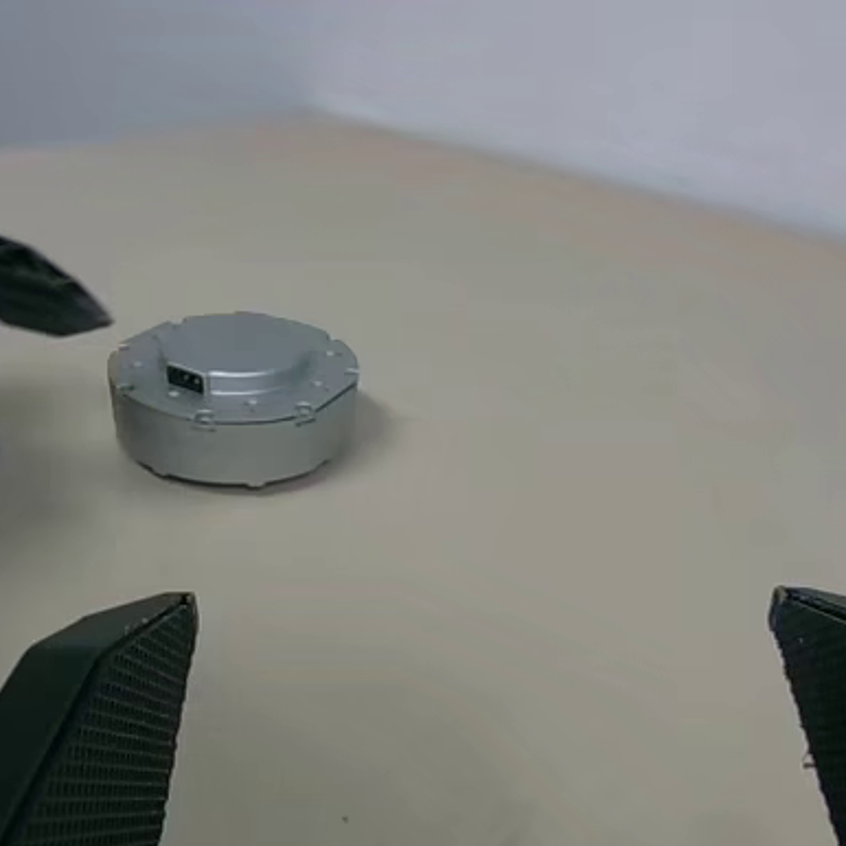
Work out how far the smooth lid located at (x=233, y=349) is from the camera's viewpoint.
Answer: 31.8 cm.
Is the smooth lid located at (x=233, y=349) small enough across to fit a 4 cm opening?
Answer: No.
